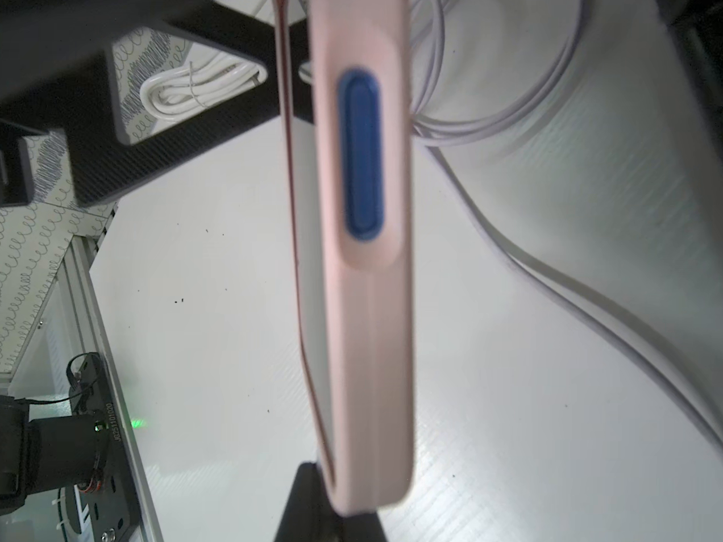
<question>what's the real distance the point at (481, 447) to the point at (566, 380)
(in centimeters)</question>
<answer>5</answer>
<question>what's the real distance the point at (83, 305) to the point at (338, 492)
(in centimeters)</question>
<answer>55</answer>
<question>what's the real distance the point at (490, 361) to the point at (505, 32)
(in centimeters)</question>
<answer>16</answer>
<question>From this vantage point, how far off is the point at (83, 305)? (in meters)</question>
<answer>0.47</answer>
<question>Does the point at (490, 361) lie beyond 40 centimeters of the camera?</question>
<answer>no</answer>
